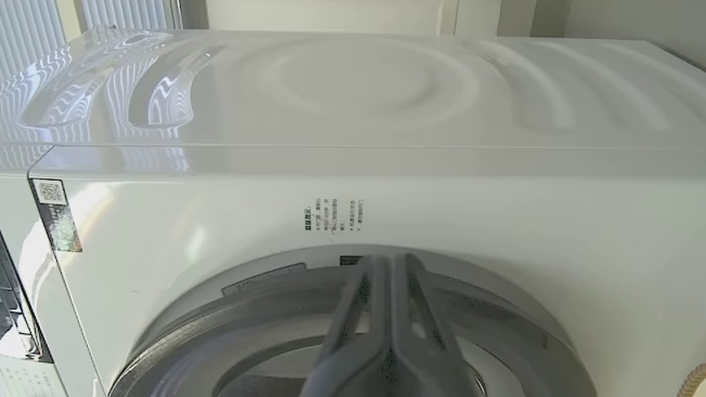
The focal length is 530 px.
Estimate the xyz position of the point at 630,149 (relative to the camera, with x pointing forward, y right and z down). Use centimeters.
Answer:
(41.3, 22.1, -3.9)

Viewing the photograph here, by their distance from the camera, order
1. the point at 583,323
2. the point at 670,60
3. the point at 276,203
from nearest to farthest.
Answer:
the point at 276,203
the point at 583,323
the point at 670,60

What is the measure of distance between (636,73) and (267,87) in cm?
39.8

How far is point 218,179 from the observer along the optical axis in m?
0.374

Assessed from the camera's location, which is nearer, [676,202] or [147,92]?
[676,202]

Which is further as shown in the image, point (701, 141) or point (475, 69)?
point (475, 69)

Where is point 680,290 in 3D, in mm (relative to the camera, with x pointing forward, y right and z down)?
(435, 275, 78)

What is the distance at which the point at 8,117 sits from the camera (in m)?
0.439

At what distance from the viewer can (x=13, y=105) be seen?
45.6 centimetres

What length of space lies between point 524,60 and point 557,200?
26.7 cm

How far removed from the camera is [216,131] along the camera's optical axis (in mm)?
424

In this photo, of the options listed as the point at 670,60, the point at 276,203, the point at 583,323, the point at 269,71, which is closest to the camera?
the point at 276,203

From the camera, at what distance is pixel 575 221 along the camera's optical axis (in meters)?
0.395

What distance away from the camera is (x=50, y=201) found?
383 mm

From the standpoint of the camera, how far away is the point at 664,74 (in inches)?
22.42

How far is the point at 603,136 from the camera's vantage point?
0.432m

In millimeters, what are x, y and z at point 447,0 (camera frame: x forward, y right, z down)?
(1032, 188, -391)

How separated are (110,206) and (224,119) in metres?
0.112

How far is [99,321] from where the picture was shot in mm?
446

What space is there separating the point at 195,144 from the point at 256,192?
0.225 ft

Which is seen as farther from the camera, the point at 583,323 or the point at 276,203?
the point at 583,323

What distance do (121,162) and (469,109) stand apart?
0.946 feet

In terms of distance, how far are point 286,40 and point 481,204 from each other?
0.340m
